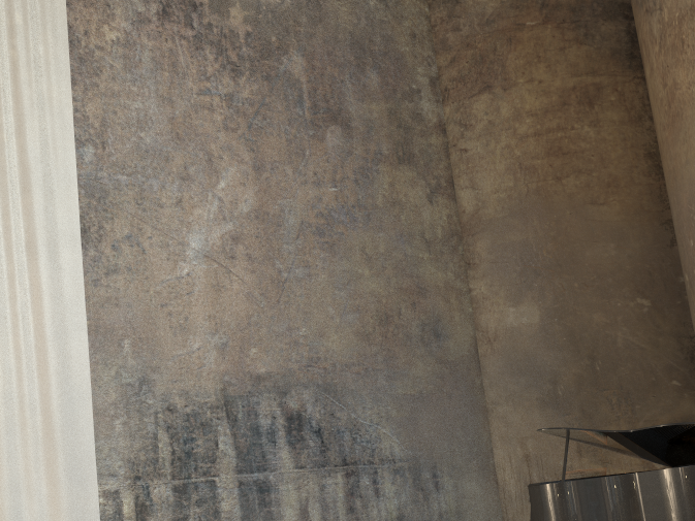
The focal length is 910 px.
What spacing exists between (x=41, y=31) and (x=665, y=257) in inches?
231

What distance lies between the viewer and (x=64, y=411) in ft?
20.1

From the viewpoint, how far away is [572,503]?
5.35 metres

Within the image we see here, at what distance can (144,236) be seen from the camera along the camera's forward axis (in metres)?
7.09

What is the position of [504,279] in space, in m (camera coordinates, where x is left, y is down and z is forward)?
(-1.53, 0.19, 8.85)

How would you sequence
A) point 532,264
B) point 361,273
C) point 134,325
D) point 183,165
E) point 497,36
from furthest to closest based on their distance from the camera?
1. point 497,36
2. point 532,264
3. point 361,273
4. point 183,165
5. point 134,325

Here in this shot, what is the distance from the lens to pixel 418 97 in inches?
368

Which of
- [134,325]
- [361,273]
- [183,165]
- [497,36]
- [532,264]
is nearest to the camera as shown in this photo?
[134,325]

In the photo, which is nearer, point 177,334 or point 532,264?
point 177,334

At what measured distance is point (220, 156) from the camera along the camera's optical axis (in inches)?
304

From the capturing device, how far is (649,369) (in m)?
8.41

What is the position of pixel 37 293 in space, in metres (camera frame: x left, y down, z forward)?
(2.14, 0.23, 6.29)

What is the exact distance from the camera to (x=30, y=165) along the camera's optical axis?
257 inches

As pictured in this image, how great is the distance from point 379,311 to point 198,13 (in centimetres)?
302

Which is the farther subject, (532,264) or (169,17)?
(532,264)

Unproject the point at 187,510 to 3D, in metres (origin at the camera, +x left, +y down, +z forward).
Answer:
(1.19, 1.85, 6.60)

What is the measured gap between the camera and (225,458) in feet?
22.7

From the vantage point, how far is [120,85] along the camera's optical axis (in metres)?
7.38

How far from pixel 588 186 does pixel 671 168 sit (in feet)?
3.87

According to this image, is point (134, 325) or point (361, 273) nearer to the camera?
point (134, 325)

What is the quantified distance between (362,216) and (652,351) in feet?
9.80

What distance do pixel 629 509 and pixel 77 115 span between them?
489 centimetres

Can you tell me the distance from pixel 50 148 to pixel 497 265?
4.33 meters
